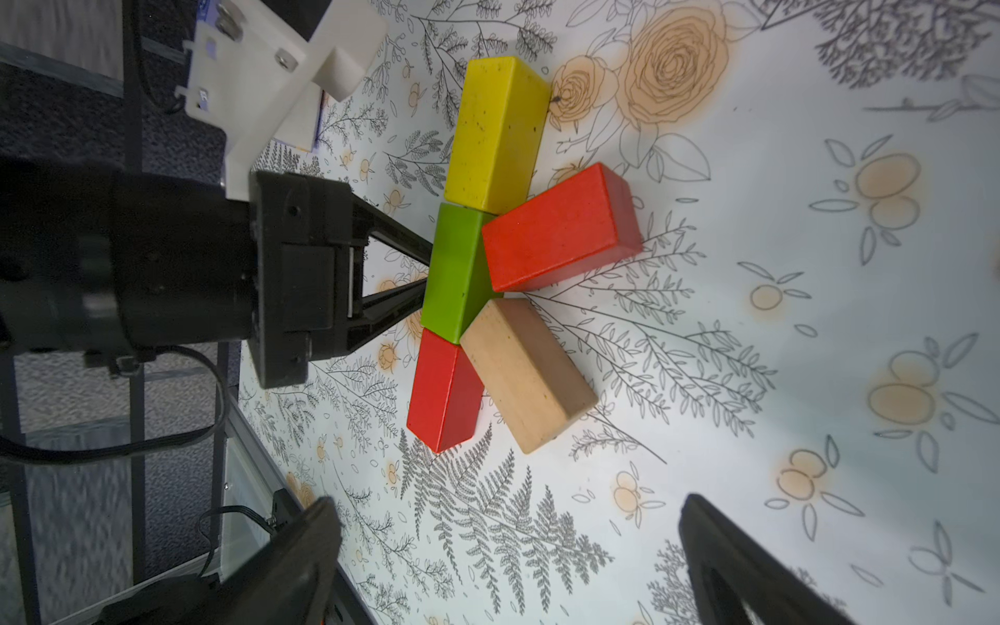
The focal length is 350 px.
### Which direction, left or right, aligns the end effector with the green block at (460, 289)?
left

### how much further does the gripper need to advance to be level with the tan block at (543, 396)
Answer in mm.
52

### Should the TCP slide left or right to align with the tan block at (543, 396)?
right

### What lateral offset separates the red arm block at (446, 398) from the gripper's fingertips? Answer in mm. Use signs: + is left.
31

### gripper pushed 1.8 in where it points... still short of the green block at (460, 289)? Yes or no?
yes

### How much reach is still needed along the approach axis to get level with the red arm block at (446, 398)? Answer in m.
0.080

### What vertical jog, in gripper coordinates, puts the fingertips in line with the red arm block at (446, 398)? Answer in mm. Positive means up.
-28

